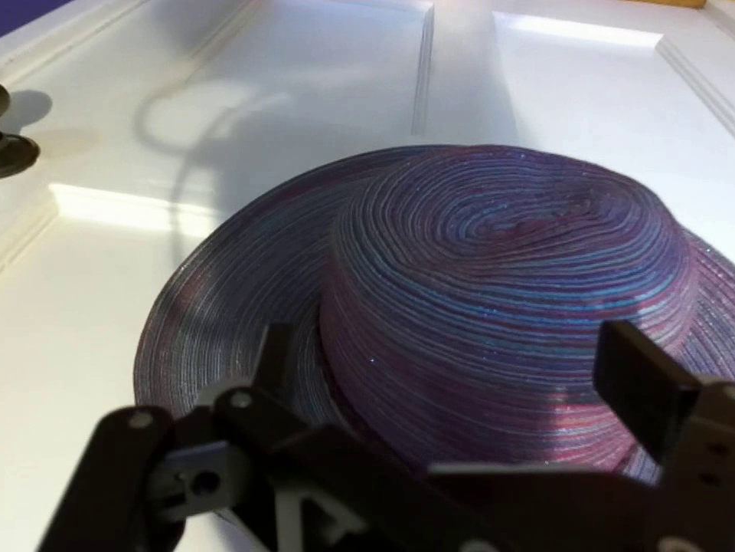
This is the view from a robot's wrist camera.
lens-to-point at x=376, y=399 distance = 236 mm
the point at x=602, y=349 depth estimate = 160 mm
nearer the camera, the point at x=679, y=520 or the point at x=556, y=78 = The point at x=679, y=520
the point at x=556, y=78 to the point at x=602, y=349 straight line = 638 mm
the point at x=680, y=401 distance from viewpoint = 128 mm
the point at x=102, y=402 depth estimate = 302 mm
